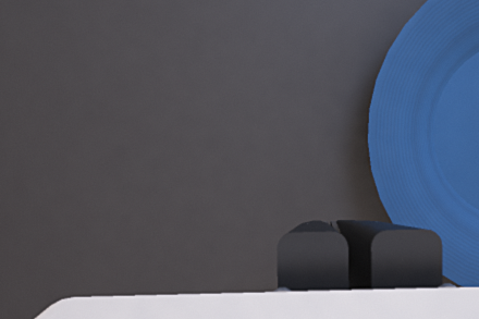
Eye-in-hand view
Q: Do you know how far the fingertips are from pixel (444, 102)?
A. 139 millimetres
B. 89 millimetres
A: B
Q: How far must the fingertips go to be at pixel (266, 221)?
A. 97 millimetres
B. 342 millimetres
C. 182 millimetres
D. 51 millimetres
A: D
Q: How far in front of the tool tip does pixel (94, 9) sit along the tool axis, ignoring sideways offset?
A. 41 millimetres
B. 25 millimetres
A: A
Q: Tell me the sideways offset of pixel (94, 9) relative to the end effector.
A. left 108 millimetres
B. right 108 millimetres
A: A
Q: In the gripper's camera frame: up or down to point at pixel (94, 9)?
A. up
B. down
A: A
